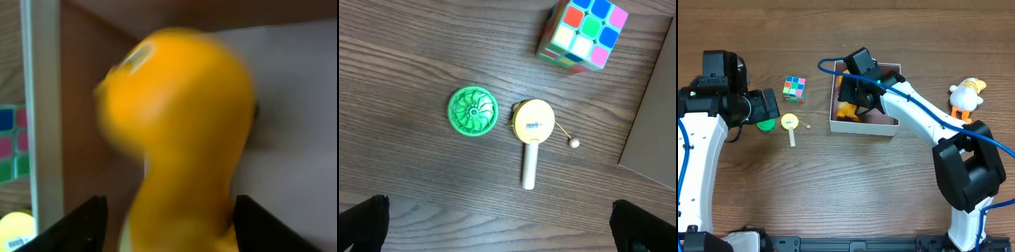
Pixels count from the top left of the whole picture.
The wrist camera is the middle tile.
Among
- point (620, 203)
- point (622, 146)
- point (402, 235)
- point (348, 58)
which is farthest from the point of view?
point (622, 146)

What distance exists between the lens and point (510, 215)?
276 mm

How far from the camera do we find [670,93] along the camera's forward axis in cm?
24.0

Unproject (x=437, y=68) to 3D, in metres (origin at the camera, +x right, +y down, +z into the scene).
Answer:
(-0.076, -0.062, 0.242)

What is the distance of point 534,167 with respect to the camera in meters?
0.261

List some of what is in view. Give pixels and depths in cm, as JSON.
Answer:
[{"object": "colour cube", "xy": [581, 31], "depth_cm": 20.4}, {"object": "yellow hand drum", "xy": [531, 121], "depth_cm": 24.9}, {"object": "green disc", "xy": [473, 110], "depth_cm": 23.0}]

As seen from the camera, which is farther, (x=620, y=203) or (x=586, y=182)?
(x=586, y=182)

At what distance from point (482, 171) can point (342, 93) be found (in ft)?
0.556

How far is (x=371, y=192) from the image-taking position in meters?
0.247

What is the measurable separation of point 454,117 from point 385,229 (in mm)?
145

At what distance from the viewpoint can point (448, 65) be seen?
0.243 metres

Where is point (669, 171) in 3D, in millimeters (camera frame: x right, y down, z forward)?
(148, 42, 210)

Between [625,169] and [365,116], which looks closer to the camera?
[365,116]

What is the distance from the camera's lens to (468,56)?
0.806 feet

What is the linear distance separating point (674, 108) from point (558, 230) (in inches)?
7.53

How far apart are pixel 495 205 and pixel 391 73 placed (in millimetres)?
189

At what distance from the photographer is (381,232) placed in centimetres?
8.8

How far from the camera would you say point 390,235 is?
0.256 metres
